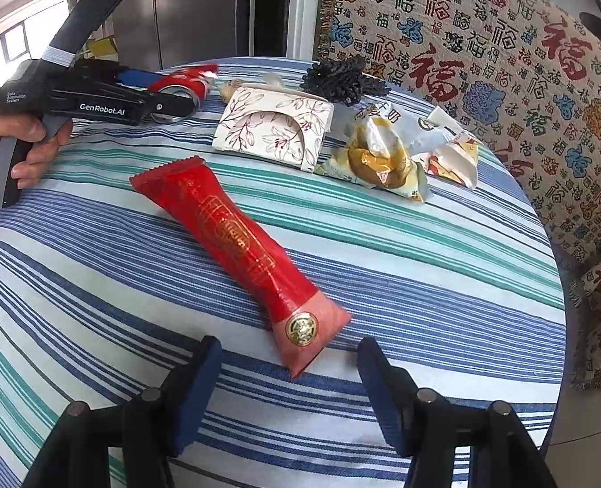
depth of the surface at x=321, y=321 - 4.4 inches.
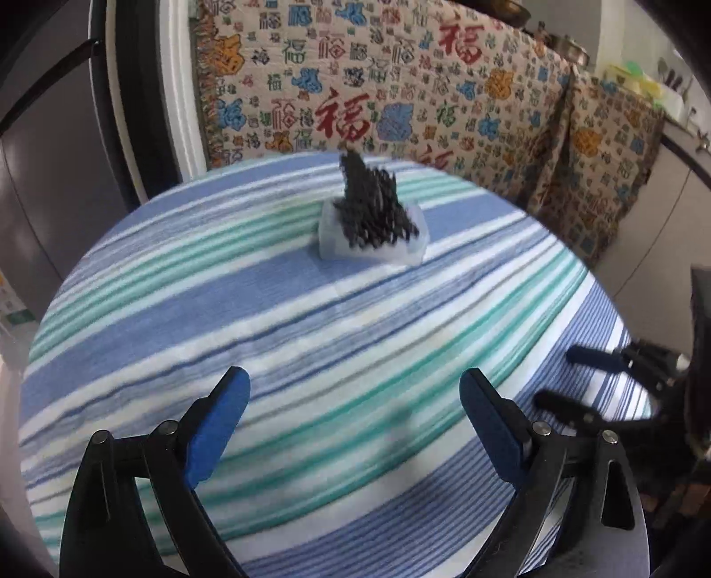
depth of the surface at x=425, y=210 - 11.8 inches.
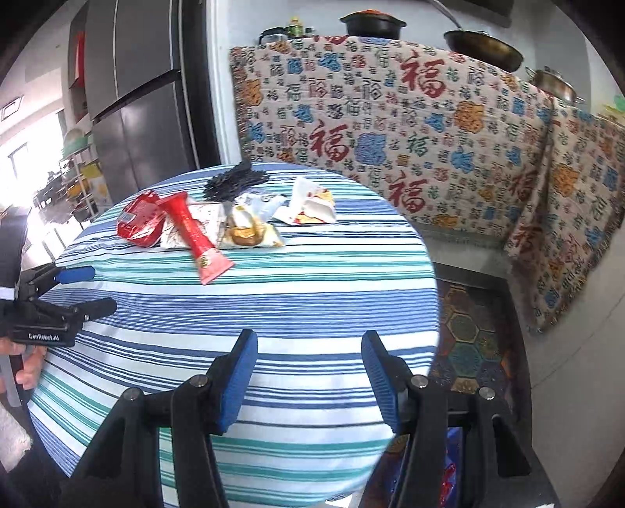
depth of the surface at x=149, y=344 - 7.3 inches.
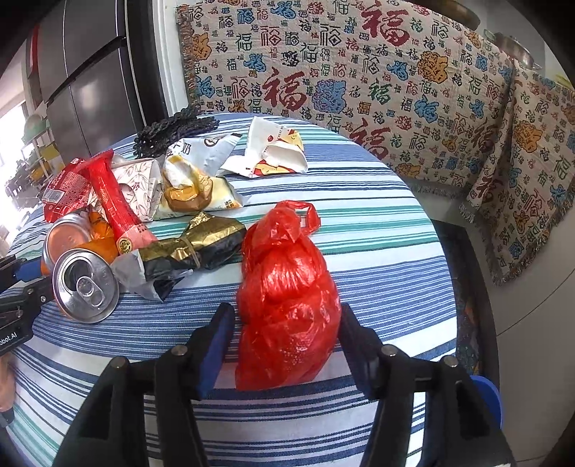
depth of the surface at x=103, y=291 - 4.7 inches.
